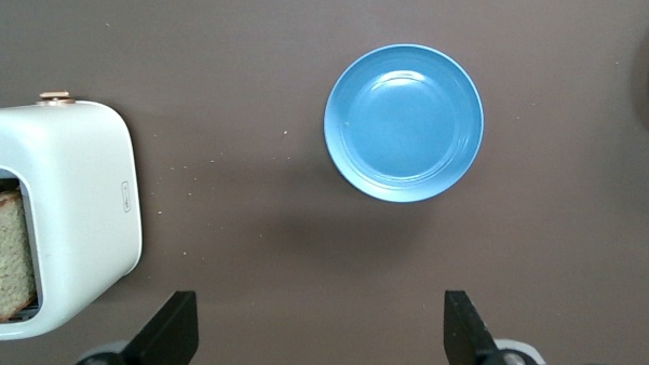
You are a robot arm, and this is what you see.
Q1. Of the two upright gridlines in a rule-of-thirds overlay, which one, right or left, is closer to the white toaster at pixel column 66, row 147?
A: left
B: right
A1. A

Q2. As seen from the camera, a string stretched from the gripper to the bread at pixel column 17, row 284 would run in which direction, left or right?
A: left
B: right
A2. A

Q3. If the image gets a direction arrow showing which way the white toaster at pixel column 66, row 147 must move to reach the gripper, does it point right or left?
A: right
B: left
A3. A

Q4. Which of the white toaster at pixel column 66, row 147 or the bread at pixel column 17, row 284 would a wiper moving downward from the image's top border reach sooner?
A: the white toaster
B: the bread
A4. A

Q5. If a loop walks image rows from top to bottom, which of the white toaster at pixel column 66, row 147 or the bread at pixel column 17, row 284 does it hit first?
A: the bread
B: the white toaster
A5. B

